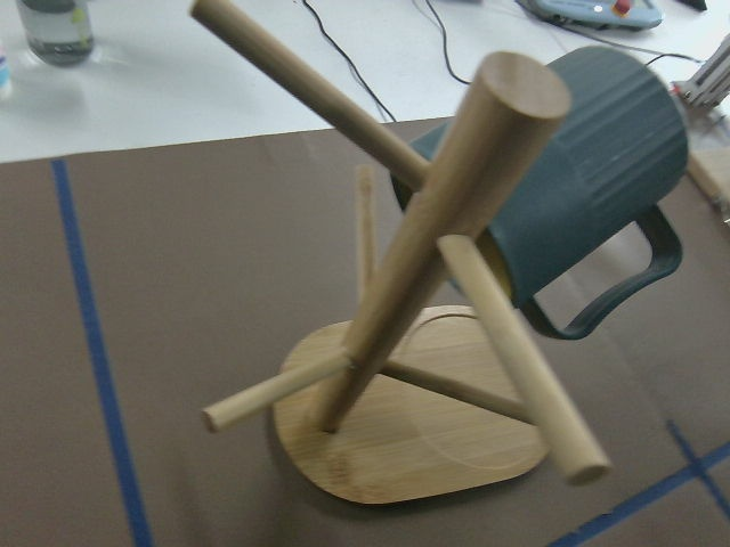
Input: What's the camera depth reading for the spot at (230, 113) in centimetres?
Output: 63 centimetres.
Input: The spot at (128, 309) is how far from the spot at (497, 210) in centimetres?
Output: 29 centimetres.
Input: How far is the spot at (128, 471) away from the spot at (576, 59) in centimetres?
Output: 33 centimetres.
Input: What distance is the spot at (128, 309) from the camera at in centimetres?
Output: 37 centimetres.
Input: Depth of the spot at (497, 210) from the viewer in centimetres?
Output: 18 centimetres.
